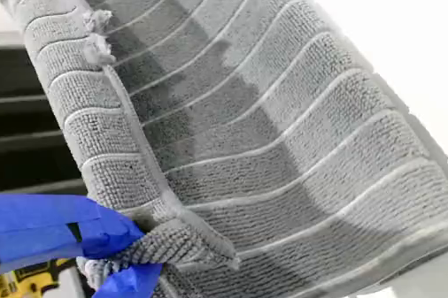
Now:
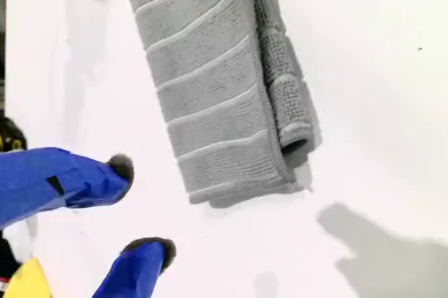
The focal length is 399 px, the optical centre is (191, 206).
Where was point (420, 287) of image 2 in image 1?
out of view
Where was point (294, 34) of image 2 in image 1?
[428, 121]
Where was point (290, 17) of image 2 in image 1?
[420, 101]
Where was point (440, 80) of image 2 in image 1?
out of view
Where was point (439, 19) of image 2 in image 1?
out of view
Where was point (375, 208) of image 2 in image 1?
out of view
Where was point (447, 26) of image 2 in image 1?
out of view
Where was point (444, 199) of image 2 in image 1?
out of view
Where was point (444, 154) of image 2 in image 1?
out of view
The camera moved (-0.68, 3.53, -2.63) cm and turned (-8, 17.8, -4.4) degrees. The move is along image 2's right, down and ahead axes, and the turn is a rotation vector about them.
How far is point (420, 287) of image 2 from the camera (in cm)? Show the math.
Same point in image 1: out of view, so can't triangulate
Estimated depth ≈ 18.2 cm
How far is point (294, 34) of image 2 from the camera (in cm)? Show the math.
Same point in image 1: (428, 121)
Lens distortion: small
Corrected for the turn = (428, 121) rotated by (8, -17.8, 4.4) degrees = (295, 87)
Parallax in y = 87 − 34 = 53 px
Pixels from centre = 87 − 206 = -119 px
Depth = (focal length × move down − pixels from centre × move ahead) / parallax = (399 × 3.53 − (-119) × (-2.63)) / 53 = (1408.47 − 312.97) / 53 = 1095.5 / 53 = 20.7 cm
